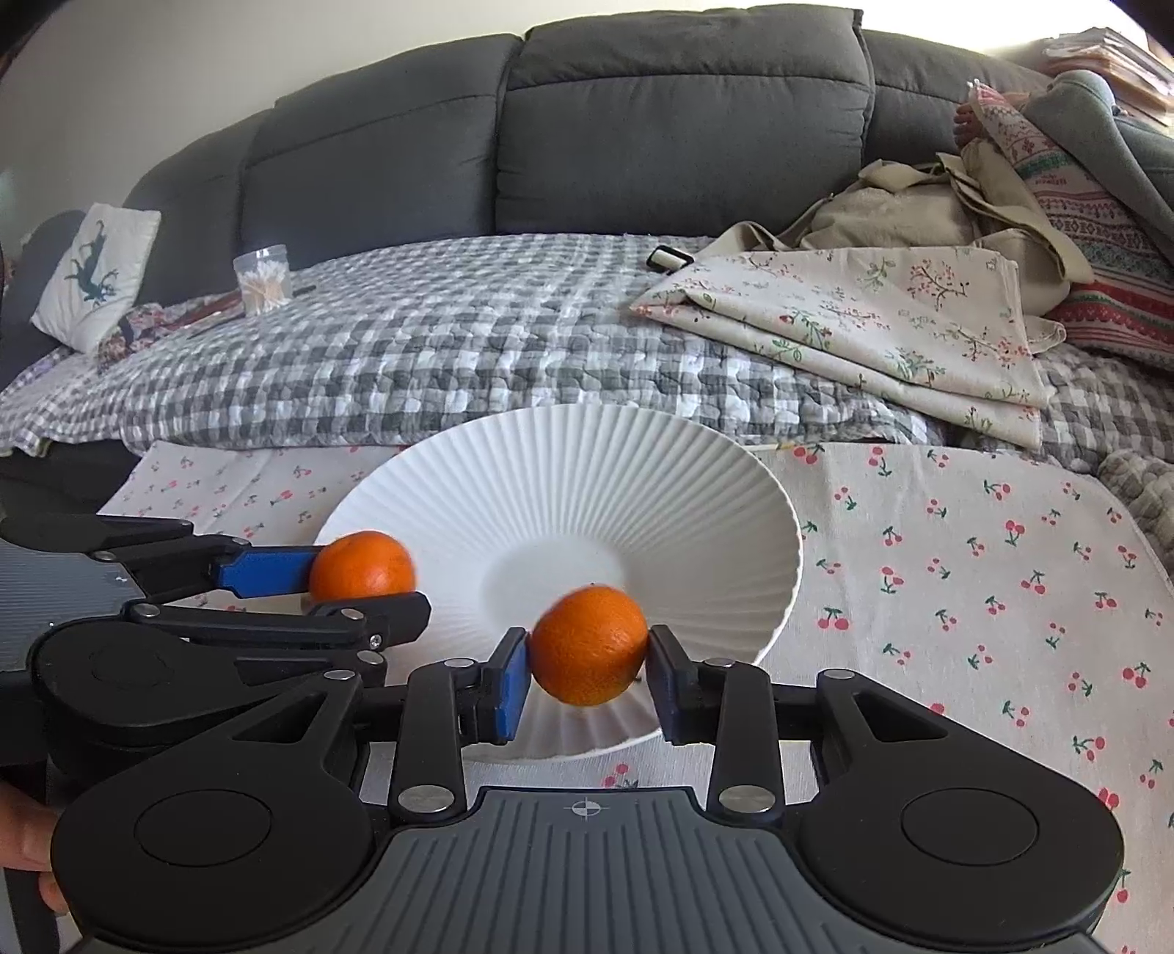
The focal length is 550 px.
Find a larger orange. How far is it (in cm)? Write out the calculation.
Pixel: (588, 643)
Edges: (550, 694), (628, 596)
Size in pixels = sqrt((628 - 550)^2 + (694 - 596)^2) = 125 px
Physical size: about 3.2 cm
Distance = focal length * physical size / size in pixels = 550 * 3.2 / 125 = 14.1 cm
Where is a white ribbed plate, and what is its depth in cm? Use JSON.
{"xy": [511, 511], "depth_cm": 28.3}
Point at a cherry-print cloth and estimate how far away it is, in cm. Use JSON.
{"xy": [1000, 591], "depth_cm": 21.0}
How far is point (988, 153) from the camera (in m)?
0.412
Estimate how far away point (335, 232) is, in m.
0.806
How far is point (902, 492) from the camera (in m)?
0.267
